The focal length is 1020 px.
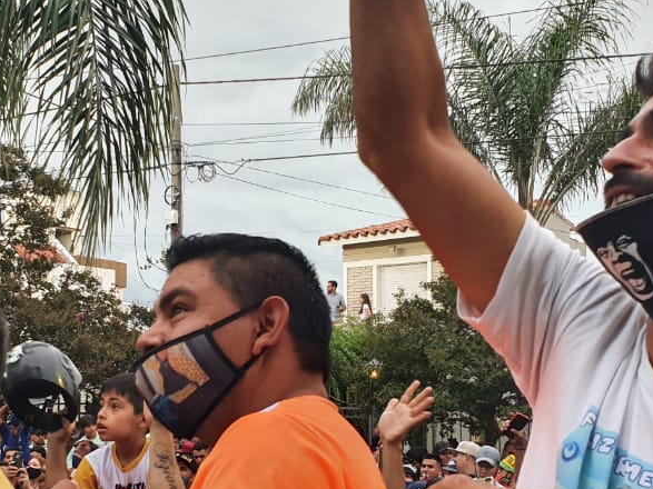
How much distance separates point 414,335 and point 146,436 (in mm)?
16015

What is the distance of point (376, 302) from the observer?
1375 inches

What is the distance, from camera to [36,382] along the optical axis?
3.26 metres

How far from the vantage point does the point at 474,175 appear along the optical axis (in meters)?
1.80

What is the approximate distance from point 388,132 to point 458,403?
18345 millimetres

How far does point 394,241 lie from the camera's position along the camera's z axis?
1382 inches

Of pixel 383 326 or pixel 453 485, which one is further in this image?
pixel 383 326

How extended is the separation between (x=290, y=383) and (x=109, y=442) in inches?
159

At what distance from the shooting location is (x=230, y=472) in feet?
4.92

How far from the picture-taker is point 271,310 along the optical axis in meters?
1.99

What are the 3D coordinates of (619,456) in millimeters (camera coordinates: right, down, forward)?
(433, 316, 1523)

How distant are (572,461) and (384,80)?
699 mm

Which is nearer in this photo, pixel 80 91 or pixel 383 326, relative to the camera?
pixel 80 91

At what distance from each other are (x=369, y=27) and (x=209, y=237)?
0.62 m

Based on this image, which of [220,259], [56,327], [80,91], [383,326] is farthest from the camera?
[383,326]

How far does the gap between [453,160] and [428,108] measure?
0.10 m

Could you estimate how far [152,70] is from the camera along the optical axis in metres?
5.36

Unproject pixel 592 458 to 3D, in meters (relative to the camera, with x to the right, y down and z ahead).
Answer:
(0.40, 0.32, 1.53)

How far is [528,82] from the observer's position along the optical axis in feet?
52.7

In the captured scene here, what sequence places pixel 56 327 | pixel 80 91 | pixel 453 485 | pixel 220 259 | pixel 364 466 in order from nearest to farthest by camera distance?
pixel 453 485, pixel 364 466, pixel 220 259, pixel 80 91, pixel 56 327

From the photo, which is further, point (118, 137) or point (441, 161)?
point (118, 137)

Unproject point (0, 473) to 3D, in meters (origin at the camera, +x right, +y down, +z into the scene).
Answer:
(-0.71, 0.50, 2.16)

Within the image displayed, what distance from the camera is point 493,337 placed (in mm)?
1893
